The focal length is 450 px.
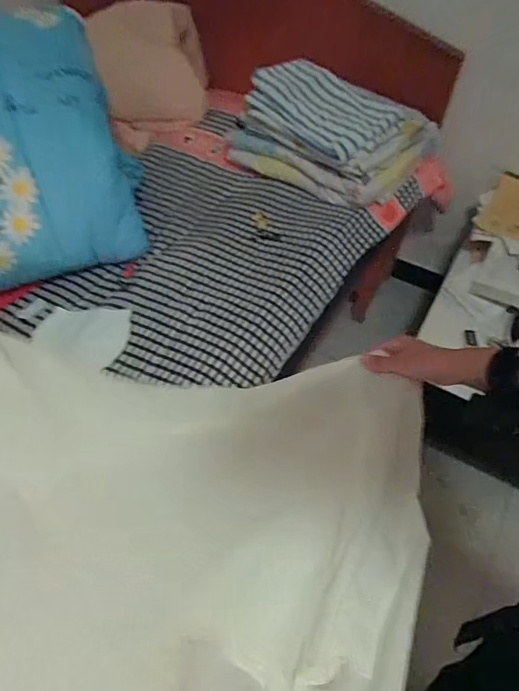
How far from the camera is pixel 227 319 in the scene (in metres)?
0.96

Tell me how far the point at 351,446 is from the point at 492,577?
961mm

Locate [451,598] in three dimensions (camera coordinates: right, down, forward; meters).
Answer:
(0.532, 0.700, 1.246)

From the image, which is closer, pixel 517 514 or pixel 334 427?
pixel 334 427

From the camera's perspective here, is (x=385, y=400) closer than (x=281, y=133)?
Yes

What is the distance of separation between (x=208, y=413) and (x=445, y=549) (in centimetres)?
99.2

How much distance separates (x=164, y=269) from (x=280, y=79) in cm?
55.7

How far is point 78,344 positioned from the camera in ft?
2.96

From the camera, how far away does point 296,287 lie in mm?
1027

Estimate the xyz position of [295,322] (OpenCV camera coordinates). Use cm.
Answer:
(7.8, -5.1, 99.7)

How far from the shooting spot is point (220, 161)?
133.9 centimetres

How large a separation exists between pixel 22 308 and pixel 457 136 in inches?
47.43

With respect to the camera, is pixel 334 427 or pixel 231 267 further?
pixel 231 267

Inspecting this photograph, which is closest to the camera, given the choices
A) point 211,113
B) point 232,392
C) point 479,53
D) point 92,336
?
point 232,392

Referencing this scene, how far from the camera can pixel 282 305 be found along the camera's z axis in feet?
3.26

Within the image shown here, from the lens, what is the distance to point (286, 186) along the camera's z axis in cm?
118.3

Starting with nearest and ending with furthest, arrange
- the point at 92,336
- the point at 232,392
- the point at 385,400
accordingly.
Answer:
the point at 385,400 < the point at 232,392 < the point at 92,336

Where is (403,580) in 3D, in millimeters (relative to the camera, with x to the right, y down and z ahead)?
(167, 273, 523)

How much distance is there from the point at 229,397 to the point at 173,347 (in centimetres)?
26.5

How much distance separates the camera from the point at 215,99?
162.6 centimetres

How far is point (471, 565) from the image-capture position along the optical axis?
128.1 cm

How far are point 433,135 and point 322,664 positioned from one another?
1232 mm

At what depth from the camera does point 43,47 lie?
0.91m
